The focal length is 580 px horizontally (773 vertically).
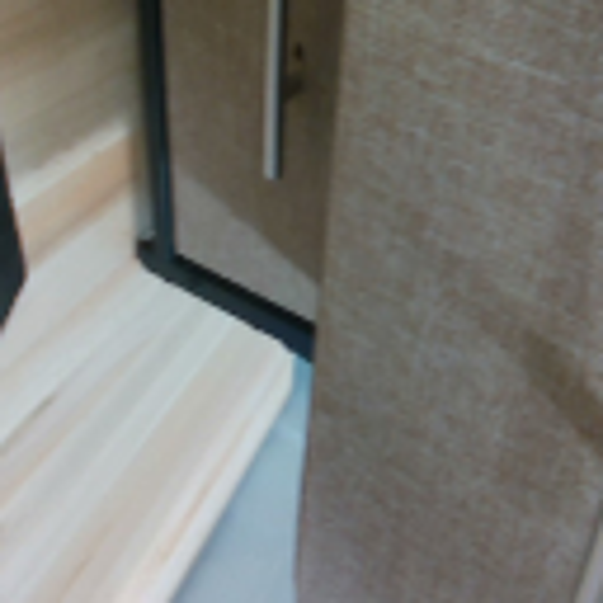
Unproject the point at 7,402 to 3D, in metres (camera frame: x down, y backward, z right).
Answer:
(0.051, -0.389, -0.195)

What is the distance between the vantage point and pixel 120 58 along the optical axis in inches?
16.52

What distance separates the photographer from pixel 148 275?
0.501 meters

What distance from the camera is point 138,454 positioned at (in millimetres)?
542

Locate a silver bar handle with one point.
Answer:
[275, 96]

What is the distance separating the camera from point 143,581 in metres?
0.595

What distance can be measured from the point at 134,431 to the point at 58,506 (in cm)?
8.8

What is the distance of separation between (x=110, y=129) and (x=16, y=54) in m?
0.090

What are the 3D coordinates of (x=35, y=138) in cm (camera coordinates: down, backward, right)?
(-7.5, -36.7, -16.7)

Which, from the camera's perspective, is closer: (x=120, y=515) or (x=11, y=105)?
(x=11, y=105)

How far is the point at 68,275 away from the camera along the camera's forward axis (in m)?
0.418

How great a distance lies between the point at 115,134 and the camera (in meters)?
0.432

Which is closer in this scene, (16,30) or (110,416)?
(16,30)

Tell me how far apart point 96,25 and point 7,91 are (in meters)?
0.076

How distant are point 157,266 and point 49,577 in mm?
201

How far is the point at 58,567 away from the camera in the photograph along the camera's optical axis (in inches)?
18.49

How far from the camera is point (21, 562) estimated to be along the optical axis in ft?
1.411
